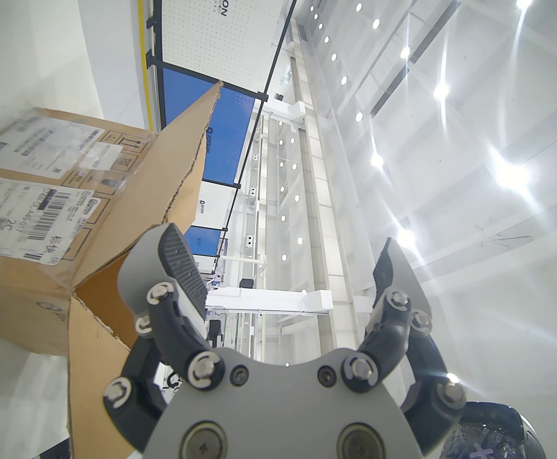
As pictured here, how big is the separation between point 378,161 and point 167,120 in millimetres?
4591

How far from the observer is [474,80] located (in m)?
3.08

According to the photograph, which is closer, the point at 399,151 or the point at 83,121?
the point at 83,121

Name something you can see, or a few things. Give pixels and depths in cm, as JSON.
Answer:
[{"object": "labelled box wall", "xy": [56, 173], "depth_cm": 19.6}]

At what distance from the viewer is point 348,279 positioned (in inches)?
235.47

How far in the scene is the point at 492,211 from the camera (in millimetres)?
3185

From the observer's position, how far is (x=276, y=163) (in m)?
8.15

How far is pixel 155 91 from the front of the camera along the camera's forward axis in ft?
6.94

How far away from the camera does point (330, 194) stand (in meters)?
6.70

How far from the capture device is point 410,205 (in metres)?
4.68

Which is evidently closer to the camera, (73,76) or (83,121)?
(83,121)

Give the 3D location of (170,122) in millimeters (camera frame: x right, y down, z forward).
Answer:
(-1350, -1268, 2383)

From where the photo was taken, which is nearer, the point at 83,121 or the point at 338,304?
the point at 83,121

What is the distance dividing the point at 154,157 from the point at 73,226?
0.325 feet

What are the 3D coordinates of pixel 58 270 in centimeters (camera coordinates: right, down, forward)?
(-17.6, 3.1, 15.0)

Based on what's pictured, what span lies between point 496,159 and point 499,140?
0.29m

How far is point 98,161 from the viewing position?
0.22 m

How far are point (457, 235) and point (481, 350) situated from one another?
6.328 ft
